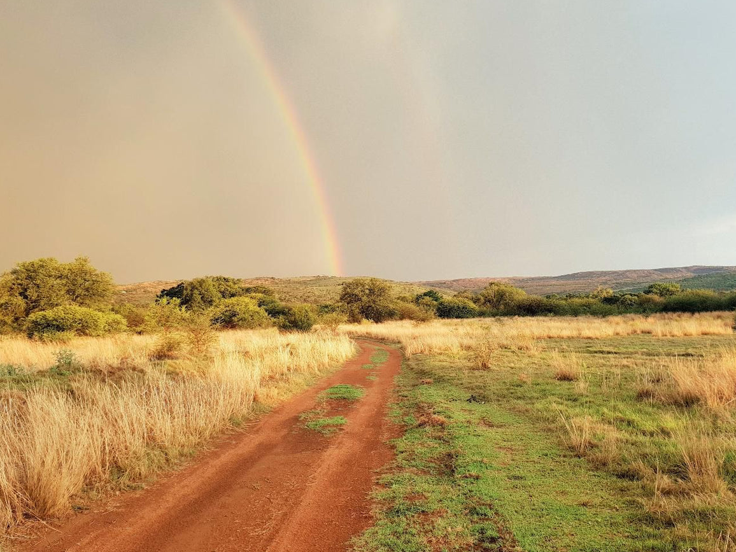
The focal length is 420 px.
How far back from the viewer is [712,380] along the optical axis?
958 cm

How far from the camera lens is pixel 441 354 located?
2196 centimetres

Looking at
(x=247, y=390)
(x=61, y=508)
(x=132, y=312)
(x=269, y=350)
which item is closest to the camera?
(x=61, y=508)

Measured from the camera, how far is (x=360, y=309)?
59.1m

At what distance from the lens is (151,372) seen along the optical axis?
1138 centimetres

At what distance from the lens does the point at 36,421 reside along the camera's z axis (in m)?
5.90

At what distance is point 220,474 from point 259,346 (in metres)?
12.9

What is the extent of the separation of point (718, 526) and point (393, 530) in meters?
3.20

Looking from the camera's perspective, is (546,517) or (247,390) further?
(247,390)

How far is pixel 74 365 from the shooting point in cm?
1254

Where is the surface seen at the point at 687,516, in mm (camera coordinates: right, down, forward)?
(3313, 2522, 4327)

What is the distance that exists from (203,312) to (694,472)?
15.8m

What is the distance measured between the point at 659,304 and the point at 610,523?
164 ft

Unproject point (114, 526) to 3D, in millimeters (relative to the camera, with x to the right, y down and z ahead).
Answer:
(-3105, 3083, 4899)

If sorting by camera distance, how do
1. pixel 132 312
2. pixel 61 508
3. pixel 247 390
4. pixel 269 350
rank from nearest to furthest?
pixel 61 508 → pixel 247 390 → pixel 269 350 → pixel 132 312

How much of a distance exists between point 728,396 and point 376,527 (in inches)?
337

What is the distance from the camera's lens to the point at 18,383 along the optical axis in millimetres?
9917

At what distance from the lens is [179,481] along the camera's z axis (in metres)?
6.36

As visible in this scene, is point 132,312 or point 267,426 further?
point 132,312

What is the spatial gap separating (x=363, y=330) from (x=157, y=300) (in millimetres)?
27875

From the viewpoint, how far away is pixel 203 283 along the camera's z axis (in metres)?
56.9

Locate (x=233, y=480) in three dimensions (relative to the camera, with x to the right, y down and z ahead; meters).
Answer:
(-2.11, 3.24, 6.38)

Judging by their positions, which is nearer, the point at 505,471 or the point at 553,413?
the point at 505,471
